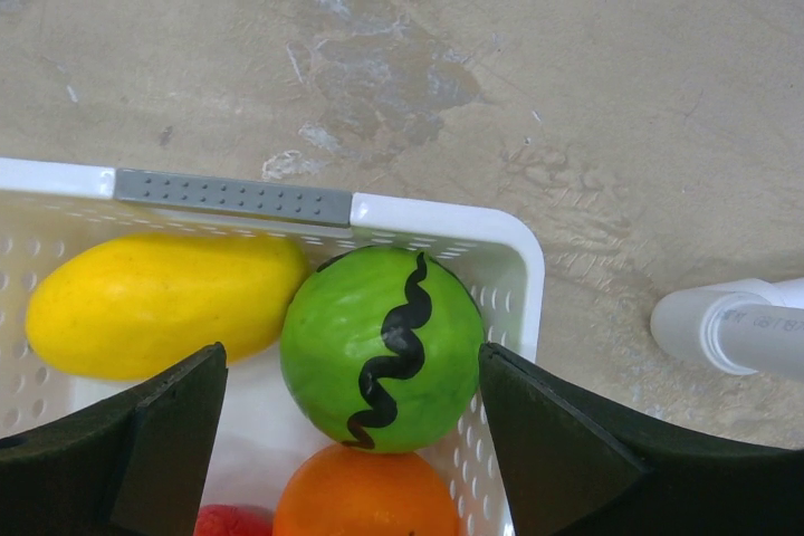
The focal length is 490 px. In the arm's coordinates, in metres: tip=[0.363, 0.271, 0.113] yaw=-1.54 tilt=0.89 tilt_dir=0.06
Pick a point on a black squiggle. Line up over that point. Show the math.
Black squiggle: pixel (400, 365)
Going straight down, the gripper lands at: (353, 357)
Offset right in the image ≈ 0.016 m
Offset up in the image ≈ -0.002 m
Image right, in the arm's axes = (cos(yaw), sin(yaw)) = (cos(-1.54), sin(-1.54)) = (0.031, -1.000)
Image up, in the arm's axes = (-sin(yaw), cos(yaw)) = (1.000, 0.031)
Move = offset right × image right + offset up × image up = 0.016 × (0.031, -1.000) + (-0.002) × (1.000, 0.031) = (-0.002, -0.016) m
New position = tip + move = (0.363, 0.271) + (-0.002, -0.016) = (0.361, 0.255) m
Distance to move = √((-0.002)² + (-0.016)²) = 0.016 m
Lined up to begin with (within 0.02 m)? 0.016 < 0.02, so yes
